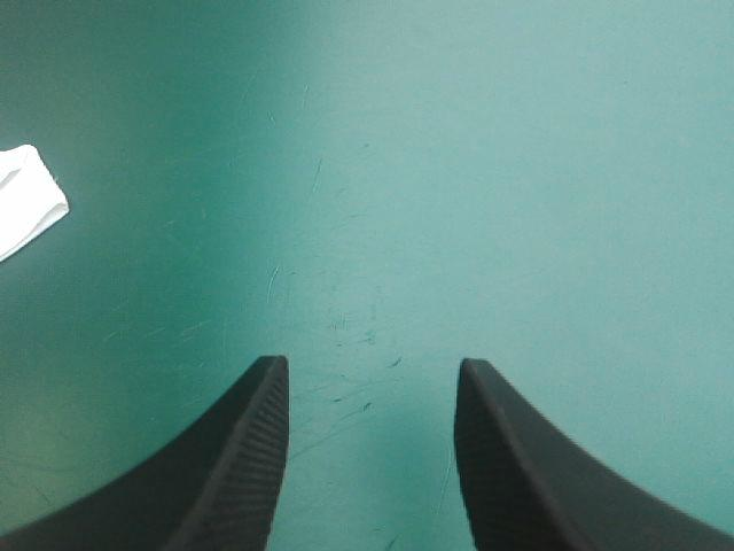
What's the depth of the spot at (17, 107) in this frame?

43.4 centimeters

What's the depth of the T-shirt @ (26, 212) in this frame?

40.2 centimeters

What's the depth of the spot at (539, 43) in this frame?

42.6 centimeters

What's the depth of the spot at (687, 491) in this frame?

33.4 centimeters

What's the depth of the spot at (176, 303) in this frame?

38.5 centimeters

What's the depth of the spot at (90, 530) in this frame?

6.1 centimeters

